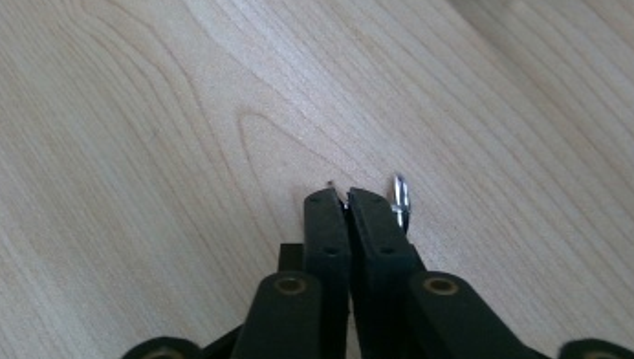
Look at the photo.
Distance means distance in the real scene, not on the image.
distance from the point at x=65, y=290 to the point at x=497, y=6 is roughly 15.5 centimetres
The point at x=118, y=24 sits 12.4 centimetres from the camera.
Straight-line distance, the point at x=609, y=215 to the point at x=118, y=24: 15.8 centimetres.
